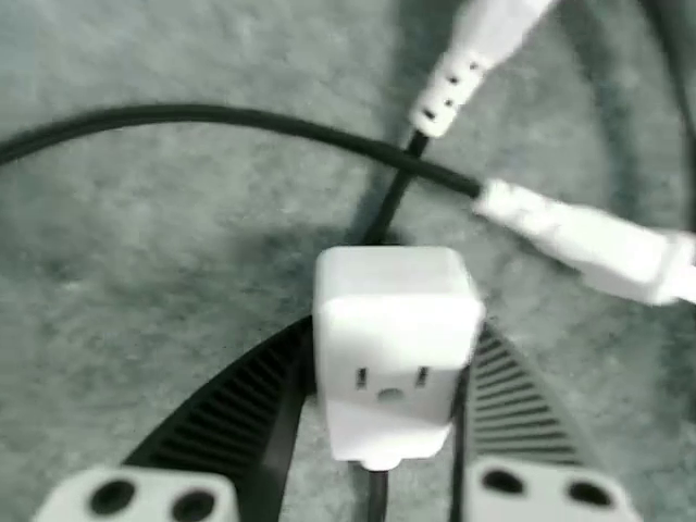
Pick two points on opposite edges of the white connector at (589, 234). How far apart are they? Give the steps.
Physical size ~ 1.3 cm
Opposite edges: (579, 271), (597, 209)
Size in the image = sqrt((597 - 579)**2 + (271 - 209)**2) = 65 px
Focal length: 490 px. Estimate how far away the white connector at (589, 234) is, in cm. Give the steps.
Depth = focal length * physical size / size in the image = 490 * 1.3 / 65 = 9.8 cm
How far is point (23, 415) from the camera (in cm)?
12.7
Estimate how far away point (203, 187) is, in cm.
10.1
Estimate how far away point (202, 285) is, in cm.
11.0
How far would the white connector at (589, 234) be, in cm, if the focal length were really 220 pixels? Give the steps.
Depth = focal length * physical size / size in the image = 220 * 1.3 / 65 = 4.4 cm
